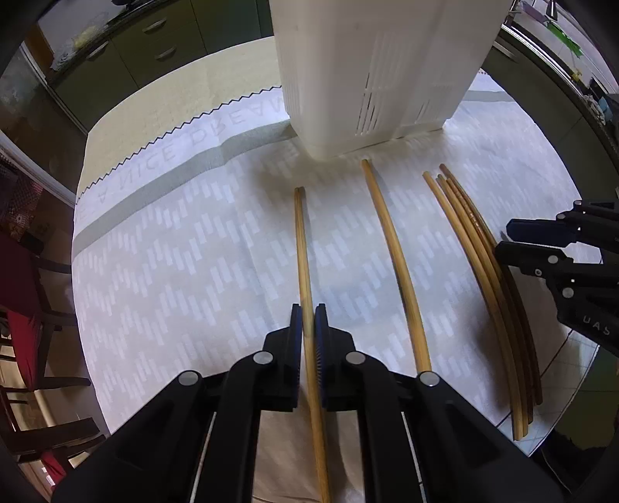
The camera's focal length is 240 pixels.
Along the viewing direction, how far away is the surface at (436, 186) (inches)? Tell me briefly.
Answer:
It's about 6.0 inches away.
Estimate the true distance between the surface at (270, 94) and the surface at (139, 133). (in inches) Tell me briefly.
Answer:
~5.7 inches
Please estimate how far the surface at (441, 187) lies from the surface at (322, 71). (in inches) Tell me briefly.
Answer:
Straight line: 4.8 inches.
Please tell me the depth of the surface at (270, 94) as seen from the camera. (in inches) Tell me briefly.
Answer:
I'd estimate 7.2 inches.
What is the depth value of the surface at (379, 130) (inches)? Tell me briefly.
Answer:
Maybe 5.7 inches.
Is the surface at (322, 71) nearer to the camera than the surface at (139, 133), or the other way round? Tell me briefly.
Answer:
The surface at (322, 71) is the nearer one.
Depth to the surface at (188, 213), please. (in inches) Tell me briefly.
Answer:
5.9 inches from the camera.
